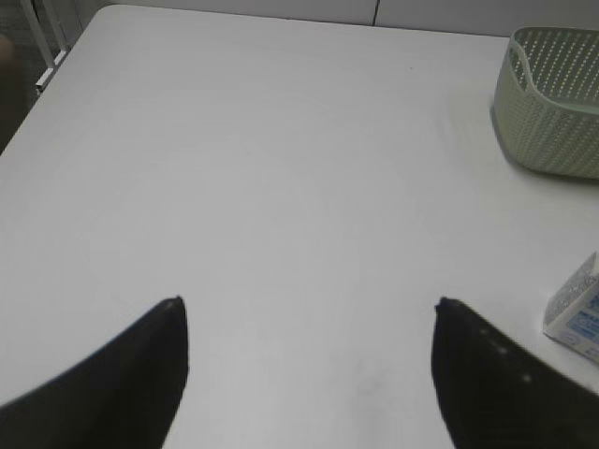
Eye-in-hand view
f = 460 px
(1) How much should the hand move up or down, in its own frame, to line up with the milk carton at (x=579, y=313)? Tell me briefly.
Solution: It's 11.0 centimeters down in the gripper's frame.
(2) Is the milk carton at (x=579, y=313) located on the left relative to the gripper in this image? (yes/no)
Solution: no
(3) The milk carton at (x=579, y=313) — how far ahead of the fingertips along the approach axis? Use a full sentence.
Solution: Depth-wise, along the approach, the milk carton at (x=579, y=313) lies in front of the fingers by 18.2 centimeters.
